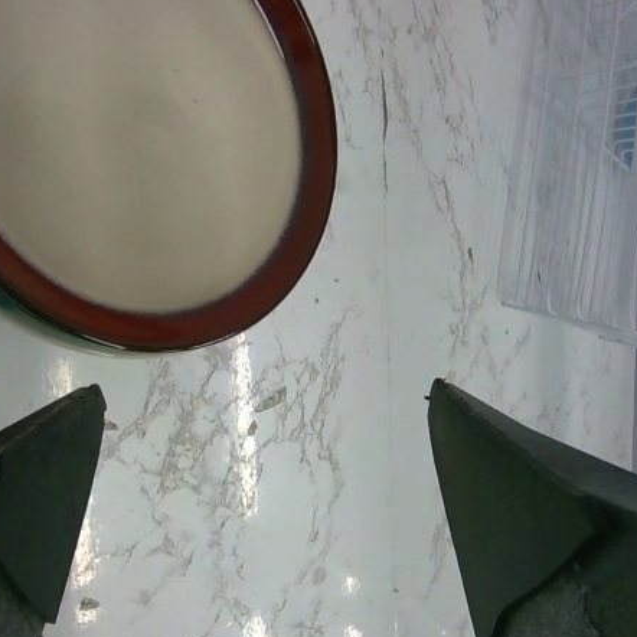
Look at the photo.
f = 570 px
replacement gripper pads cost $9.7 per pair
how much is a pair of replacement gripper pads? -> A pair costs $9.7.
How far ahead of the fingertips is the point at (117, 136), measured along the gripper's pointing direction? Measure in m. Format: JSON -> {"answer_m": 0.134}
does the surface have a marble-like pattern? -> yes, it does
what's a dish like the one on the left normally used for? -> It's normally used for serving or holding food.
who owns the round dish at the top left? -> Can't tell who owns it from the photo.
